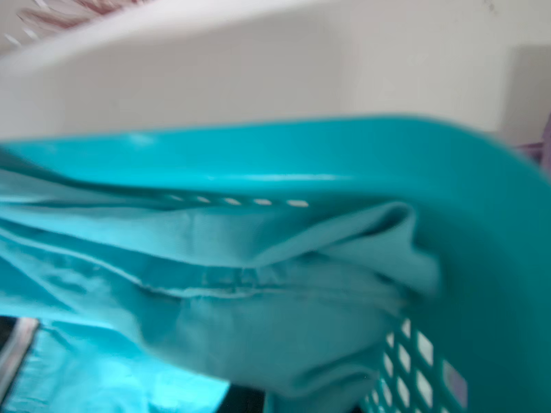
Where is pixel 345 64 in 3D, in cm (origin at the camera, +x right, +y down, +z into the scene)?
(4.6, -8.7, 15.0)

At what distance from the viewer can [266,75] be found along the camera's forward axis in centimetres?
16.9

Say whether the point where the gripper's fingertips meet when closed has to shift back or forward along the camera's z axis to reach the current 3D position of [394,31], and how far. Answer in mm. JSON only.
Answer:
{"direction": "forward", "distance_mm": 45}

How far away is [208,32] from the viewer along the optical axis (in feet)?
0.62

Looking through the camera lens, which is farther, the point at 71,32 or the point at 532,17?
the point at 71,32

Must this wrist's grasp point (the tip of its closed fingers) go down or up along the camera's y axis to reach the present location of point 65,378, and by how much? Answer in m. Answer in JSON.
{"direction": "down", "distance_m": 0.039}

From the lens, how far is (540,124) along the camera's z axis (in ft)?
0.37

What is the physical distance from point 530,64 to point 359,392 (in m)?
0.17

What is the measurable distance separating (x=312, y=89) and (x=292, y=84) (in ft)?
0.05

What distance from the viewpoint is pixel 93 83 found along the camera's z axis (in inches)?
9.14

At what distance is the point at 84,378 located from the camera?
13.0cm

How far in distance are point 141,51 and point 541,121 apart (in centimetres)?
29.0

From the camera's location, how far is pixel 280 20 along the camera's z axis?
16.7 cm

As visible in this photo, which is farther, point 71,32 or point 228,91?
point 71,32

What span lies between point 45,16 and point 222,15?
0.23 metres

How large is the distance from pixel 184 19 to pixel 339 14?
0.427 ft

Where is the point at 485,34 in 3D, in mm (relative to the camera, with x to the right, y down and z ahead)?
(117, -89, 123)

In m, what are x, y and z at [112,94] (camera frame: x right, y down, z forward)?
(-0.152, -0.098, 0.223)

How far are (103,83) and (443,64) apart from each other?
0.28m

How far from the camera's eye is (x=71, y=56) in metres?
0.24

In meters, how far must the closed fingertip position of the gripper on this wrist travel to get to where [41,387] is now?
0.15

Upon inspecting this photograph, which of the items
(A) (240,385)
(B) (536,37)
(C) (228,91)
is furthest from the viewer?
(C) (228,91)

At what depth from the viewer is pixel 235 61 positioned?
0.586ft

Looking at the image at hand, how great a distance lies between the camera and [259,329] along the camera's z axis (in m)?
0.08

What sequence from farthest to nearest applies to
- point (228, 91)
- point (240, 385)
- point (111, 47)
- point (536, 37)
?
1. point (111, 47)
2. point (228, 91)
3. point (536, 37)
4. point (240, 385)

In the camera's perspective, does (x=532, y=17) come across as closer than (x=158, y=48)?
Yes

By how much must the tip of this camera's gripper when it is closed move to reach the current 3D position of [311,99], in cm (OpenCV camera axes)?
(2.0, -11.8, 6.1)
